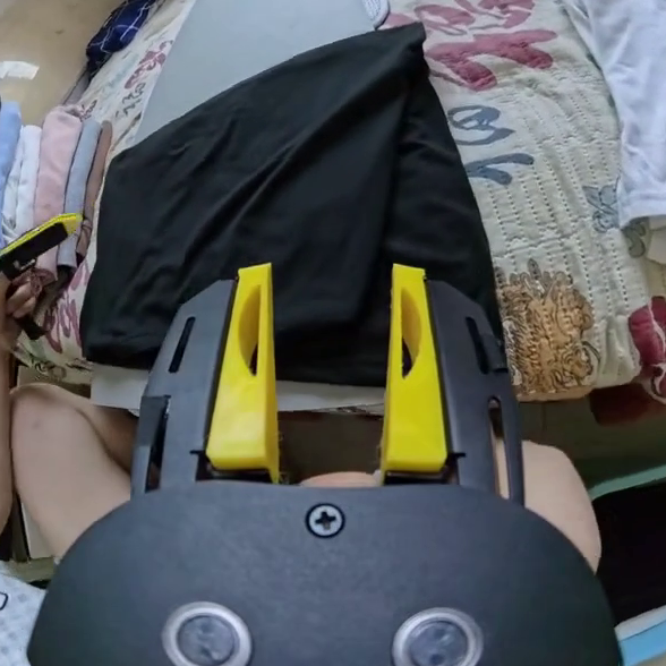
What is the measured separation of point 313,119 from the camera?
0.910 ft

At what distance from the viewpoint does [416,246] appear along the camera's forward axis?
0.235 m

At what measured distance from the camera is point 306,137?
274mm

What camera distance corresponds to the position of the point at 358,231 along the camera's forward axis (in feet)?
0.824

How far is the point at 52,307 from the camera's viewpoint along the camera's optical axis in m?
0.495

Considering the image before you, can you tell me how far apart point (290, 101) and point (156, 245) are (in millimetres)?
239

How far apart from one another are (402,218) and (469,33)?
280mm

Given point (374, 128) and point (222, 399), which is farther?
point (374, 128)

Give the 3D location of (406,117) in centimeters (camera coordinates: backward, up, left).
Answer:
(-24.9, 19.9, -7.0)

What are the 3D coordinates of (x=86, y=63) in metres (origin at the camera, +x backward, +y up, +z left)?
(-0.924, 1.282, 1.280)

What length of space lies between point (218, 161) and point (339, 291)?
236mm

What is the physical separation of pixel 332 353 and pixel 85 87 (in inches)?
71.60

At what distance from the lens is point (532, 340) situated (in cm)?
21.4

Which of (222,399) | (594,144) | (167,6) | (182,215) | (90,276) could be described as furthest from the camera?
(167,6)

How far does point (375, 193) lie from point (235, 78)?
0.346m

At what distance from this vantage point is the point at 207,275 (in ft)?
1.015

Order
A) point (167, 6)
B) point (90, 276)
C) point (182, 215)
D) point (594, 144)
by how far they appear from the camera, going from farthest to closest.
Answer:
point (167, 6)
point (90, 276)
point (182, 215)
point (594, 144)

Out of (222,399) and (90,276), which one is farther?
(90,276)

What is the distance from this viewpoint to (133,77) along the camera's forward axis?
24.57 inches

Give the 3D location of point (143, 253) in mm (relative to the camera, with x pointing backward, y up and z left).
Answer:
(-361, 95, 247)

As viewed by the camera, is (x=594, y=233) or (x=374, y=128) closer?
(x=594, y=233)

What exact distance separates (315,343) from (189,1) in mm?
1328

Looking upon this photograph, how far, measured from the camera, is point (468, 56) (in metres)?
0.248
